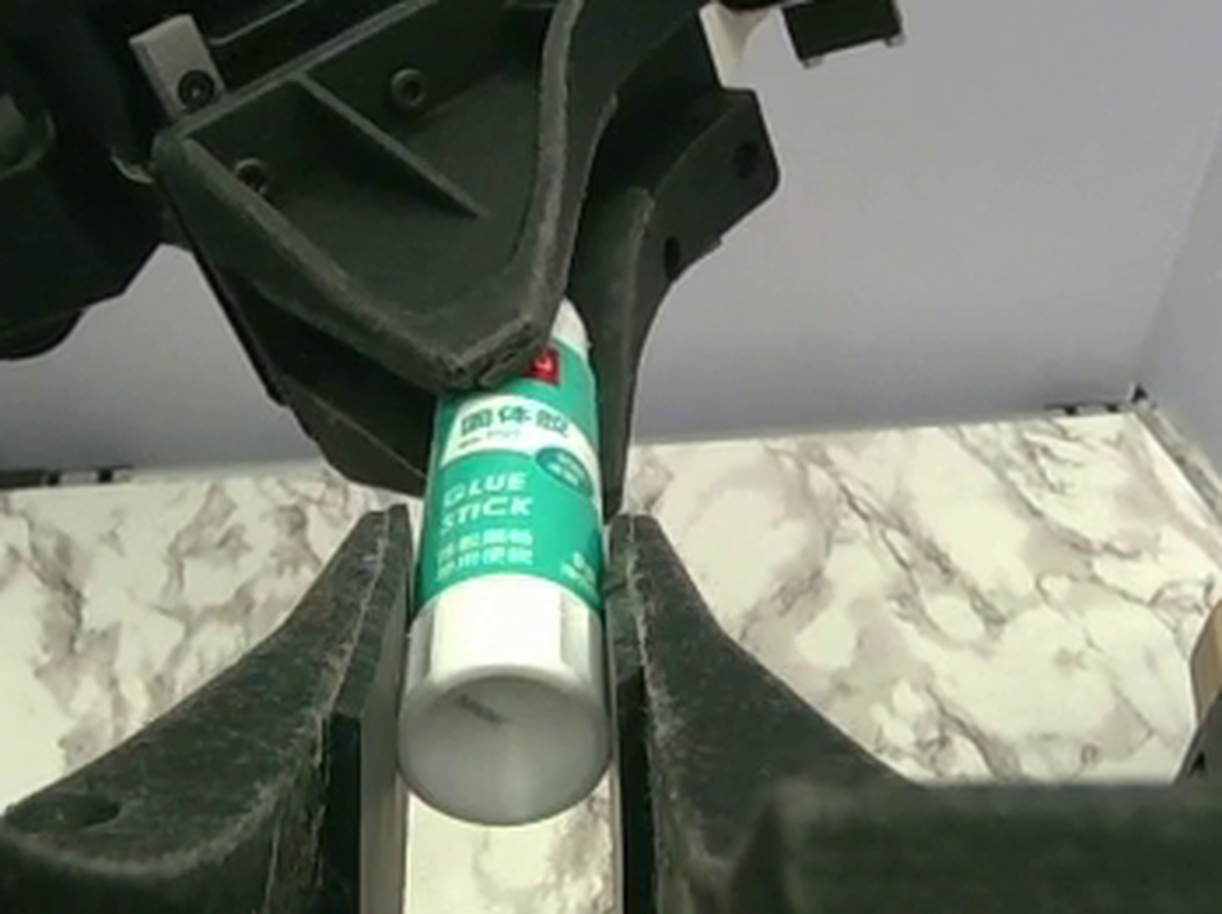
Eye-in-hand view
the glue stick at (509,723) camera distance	11.6cm
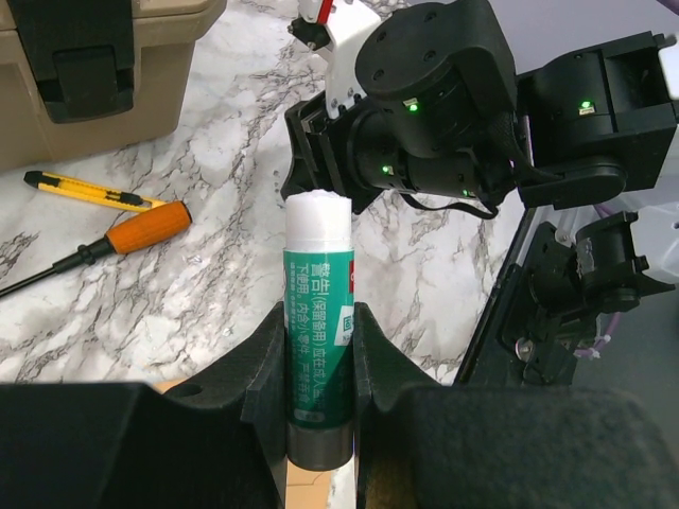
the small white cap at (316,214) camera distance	10.6cm
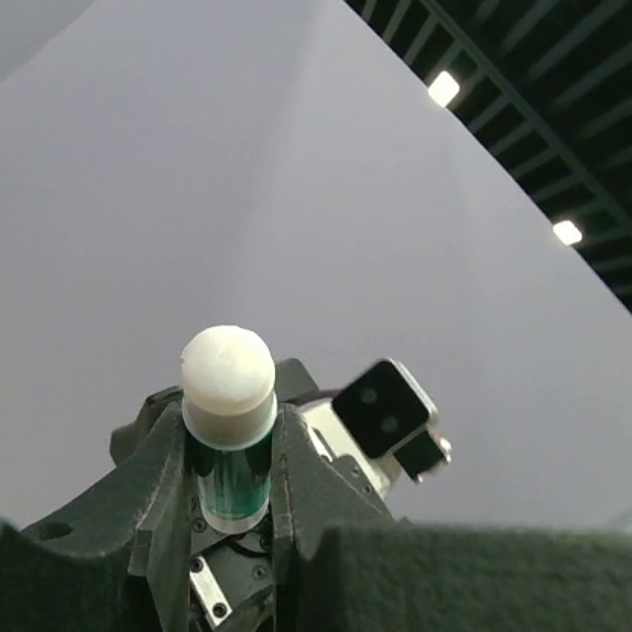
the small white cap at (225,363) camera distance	11.1cm
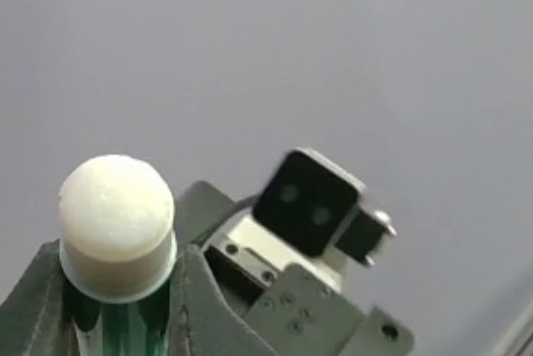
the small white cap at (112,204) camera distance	11.4cm
